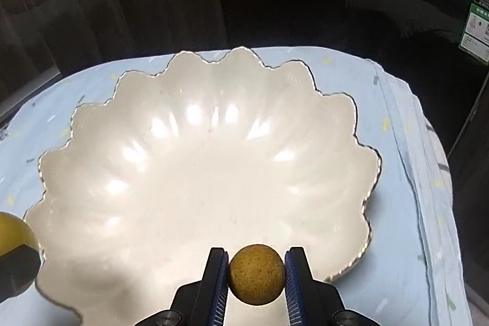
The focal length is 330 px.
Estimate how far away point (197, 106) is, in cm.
33.1
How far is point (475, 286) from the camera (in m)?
0.542
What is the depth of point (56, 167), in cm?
26.4
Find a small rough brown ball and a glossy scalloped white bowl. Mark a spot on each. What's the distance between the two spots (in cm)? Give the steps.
Small rough brown ball: pixel (255, 271), depth: about 10.5 cm
Glossy scalloped white bowl: pixel (231, 151), depth: about 31.6 cm
Gap in the image plane: about 5.6 cm
Depth gap = 31.6 - 10.5 = 21.1 cm
Total distance = sqrt(gap in the image plane^2 + depth gap^2) = sqrt(5.6^2 + 21.1^2) = 21.8 cm
